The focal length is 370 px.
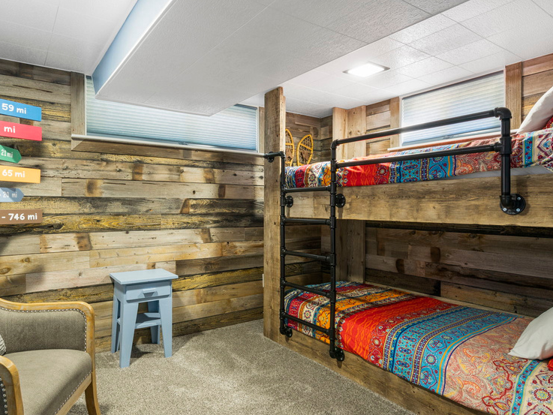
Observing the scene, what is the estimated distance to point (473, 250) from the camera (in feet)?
10.8

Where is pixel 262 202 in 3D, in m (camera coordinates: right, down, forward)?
(-0.17, -0.05, 4.09)

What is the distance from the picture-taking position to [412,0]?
1.74 metres

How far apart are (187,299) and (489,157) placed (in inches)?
105

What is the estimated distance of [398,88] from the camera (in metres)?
3.73

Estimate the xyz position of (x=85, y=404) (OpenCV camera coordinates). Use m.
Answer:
(-1.18, 1.21, 2.10)

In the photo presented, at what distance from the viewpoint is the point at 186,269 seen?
3477mm

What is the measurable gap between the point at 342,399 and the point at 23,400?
69.7 inches

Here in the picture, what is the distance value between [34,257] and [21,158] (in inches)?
30.2

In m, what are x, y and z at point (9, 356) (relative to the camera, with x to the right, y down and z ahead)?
(-1.32, 0.73, 1.65)

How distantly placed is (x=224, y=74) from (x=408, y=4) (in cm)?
122

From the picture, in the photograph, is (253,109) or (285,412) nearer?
(285,412)

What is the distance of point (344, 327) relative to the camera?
8.60 feet

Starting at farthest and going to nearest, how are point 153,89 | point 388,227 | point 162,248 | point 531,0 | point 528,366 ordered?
point 388,227
point 162,248
point 153,89
point 531,0
point 528,366

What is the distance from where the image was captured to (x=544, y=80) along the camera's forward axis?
3017 millimetres

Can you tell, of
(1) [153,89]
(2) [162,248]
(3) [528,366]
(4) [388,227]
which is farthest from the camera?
(4) [388,227]

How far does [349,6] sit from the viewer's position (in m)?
1.76

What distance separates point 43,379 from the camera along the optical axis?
1.43m

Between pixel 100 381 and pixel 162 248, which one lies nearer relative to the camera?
pixel 100 381

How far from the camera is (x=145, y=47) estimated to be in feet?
6.79

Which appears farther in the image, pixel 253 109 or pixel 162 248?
pixel 253 109

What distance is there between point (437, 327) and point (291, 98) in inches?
101

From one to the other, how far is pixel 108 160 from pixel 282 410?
2.37m
